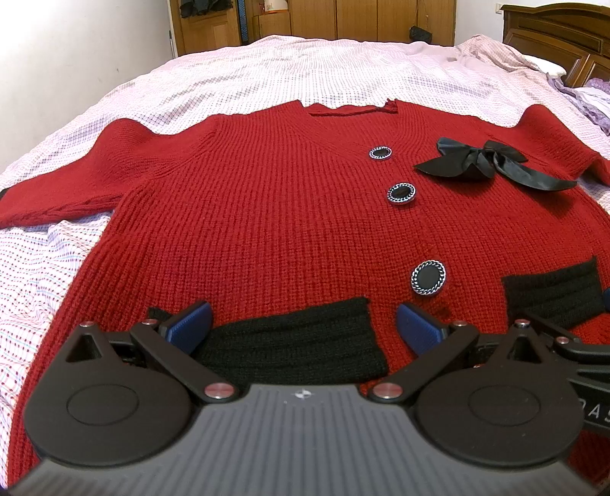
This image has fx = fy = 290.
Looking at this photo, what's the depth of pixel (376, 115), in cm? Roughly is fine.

34 centimeters

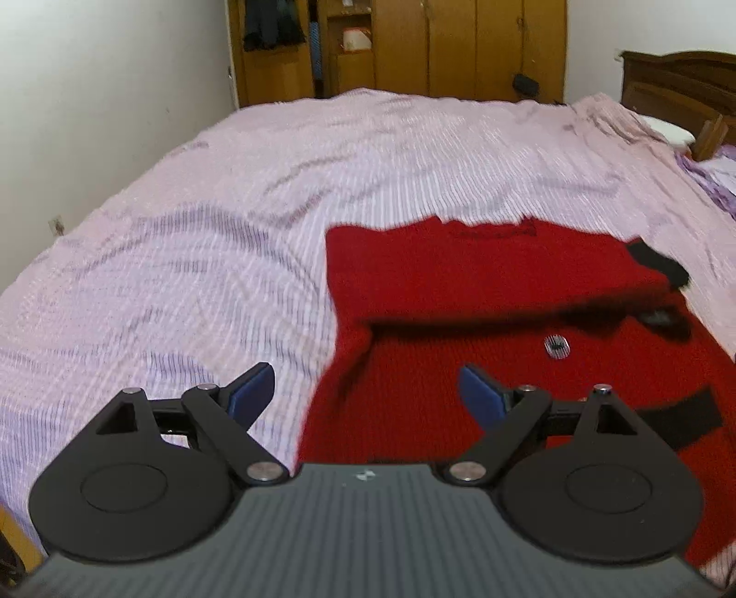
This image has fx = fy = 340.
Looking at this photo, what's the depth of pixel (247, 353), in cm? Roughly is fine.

29 centimeters

